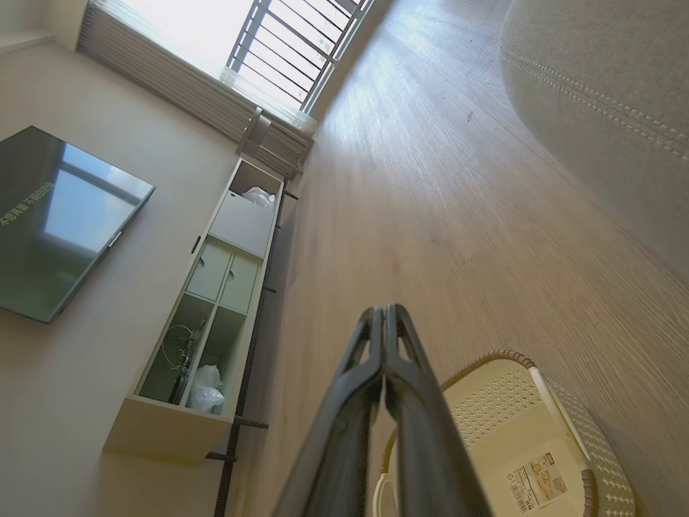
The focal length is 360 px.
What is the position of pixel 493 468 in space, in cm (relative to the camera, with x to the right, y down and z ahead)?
(22.0, 31.1, 51.0)

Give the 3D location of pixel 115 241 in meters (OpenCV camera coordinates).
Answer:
(-1.192, -0.087, 1.989)

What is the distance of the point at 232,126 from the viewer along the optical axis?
3441 mm

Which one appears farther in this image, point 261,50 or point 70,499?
point 261,50

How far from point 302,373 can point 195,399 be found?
422mm

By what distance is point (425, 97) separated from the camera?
1.428 metres

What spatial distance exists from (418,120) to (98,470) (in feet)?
5.751

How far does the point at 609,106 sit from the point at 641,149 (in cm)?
3.9

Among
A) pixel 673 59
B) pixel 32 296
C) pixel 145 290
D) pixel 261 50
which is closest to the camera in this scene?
pixel 673 59

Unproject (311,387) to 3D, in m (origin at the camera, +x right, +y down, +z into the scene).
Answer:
(-0.112, 0.447, 1.269)

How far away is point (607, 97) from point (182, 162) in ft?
10.096

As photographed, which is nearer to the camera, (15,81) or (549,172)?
(549,172)

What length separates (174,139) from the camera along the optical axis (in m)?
3.020

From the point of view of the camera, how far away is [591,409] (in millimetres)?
440

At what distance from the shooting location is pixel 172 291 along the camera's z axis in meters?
2.016

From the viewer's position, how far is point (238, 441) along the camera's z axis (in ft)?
5.629

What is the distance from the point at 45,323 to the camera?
1.528 m

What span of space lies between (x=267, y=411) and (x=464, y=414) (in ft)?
4.143

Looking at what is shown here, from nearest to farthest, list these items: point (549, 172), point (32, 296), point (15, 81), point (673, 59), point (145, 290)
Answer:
point (673, 59), point (549, 172), point (32, 296), point (145, 290), point (15, 81)

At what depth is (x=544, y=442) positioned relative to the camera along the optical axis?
464 millimetres

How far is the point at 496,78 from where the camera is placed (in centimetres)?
101.1

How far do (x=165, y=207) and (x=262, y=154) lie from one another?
114.3cm

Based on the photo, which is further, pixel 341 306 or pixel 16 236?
pixel 16 236
